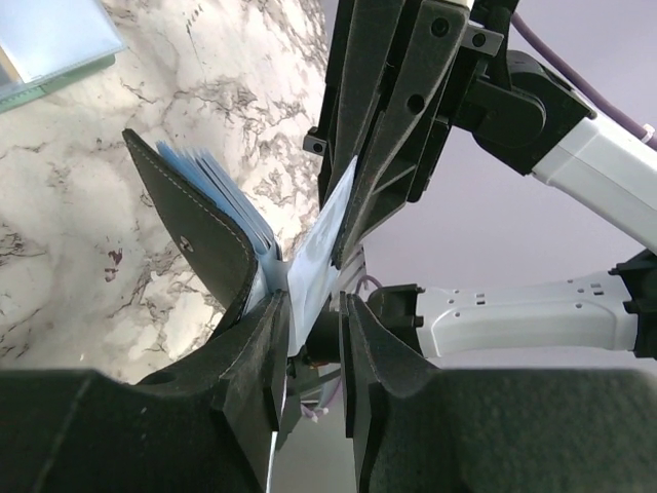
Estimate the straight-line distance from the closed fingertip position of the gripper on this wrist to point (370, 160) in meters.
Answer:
0.071

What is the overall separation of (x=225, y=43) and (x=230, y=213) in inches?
11.94

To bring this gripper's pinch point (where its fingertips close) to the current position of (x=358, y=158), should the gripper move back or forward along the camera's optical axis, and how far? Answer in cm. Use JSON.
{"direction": "forward", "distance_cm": 3.3}

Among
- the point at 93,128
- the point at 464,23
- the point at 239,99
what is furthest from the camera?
the point at 239,99

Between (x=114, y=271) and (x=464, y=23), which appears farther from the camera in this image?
(x=114, y=271)

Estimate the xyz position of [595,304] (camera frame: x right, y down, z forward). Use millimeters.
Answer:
(238, 48, 359)

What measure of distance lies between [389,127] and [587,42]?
1.908 ft

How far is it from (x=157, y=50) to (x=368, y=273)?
57.2cm

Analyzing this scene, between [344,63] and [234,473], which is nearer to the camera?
[234,473]

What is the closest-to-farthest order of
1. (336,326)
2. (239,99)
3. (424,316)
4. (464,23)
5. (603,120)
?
(464,23) → (603,120) → (239,99) → (424,316) → (336,326)

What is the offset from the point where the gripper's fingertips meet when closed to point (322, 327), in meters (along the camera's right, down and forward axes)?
(-0.004, 0.070, 0.324)

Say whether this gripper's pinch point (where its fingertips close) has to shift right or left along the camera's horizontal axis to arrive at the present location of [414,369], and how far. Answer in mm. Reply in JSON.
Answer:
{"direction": "right", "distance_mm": 23}

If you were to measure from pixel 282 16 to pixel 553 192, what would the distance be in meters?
0.487

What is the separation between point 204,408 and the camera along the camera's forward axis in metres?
0.062

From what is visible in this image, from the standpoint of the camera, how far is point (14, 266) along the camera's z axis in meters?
0.186

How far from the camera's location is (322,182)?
0.755 feet

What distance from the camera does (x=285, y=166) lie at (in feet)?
1.580

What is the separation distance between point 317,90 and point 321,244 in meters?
0.511

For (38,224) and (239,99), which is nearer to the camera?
(38,224)

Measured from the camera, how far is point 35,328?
193 mm

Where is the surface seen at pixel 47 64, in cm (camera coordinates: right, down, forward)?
(-13.7, -9.0, 19.2)

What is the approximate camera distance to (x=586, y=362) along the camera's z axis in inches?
27.09

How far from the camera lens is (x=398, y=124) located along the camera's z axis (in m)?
0.181

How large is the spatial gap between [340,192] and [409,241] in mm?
598

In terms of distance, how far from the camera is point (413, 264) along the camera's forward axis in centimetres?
75.2

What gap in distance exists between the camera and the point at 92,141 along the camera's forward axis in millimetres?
229

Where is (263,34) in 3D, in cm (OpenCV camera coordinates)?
(-7.6, -24.1, 44.4)
